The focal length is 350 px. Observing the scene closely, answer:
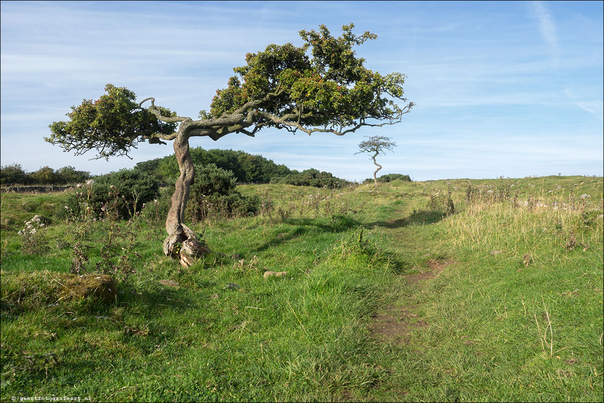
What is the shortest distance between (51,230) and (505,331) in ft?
45.8

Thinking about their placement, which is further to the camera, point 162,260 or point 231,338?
point 162,260

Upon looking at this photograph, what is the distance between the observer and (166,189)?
17.0 m

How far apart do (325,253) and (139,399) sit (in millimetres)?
6057

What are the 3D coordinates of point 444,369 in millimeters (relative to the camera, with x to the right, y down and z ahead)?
(1625, 1911, 3928)

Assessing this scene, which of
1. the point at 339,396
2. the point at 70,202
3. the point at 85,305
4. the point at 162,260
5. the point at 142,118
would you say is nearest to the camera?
the point at 339,396

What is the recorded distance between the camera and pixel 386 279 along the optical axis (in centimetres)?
725

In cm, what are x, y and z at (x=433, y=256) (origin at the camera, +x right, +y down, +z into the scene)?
(341, 141, 896)

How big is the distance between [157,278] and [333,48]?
1053cm

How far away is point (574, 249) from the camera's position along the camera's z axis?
649cm

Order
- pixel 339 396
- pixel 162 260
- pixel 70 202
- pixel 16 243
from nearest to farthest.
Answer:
pixel 339 396 → pixel 162 260 → pixel 16 243 → pixel 70 202

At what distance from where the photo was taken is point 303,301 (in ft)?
18.6

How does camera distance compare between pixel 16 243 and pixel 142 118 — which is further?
pixel 142 118

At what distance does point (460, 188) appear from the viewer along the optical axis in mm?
29359

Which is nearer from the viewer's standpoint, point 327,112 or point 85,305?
point 85,305

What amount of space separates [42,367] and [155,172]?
54539 millimetres

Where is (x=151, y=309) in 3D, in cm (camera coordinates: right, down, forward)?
(-232, 167, 532)

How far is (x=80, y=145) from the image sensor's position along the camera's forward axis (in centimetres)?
1319

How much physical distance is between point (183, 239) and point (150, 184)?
418 inches

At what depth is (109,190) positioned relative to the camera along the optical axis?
1588 cm

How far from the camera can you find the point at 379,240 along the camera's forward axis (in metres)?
10.5

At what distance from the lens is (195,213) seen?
48.2 feet

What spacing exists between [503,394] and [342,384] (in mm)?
1580
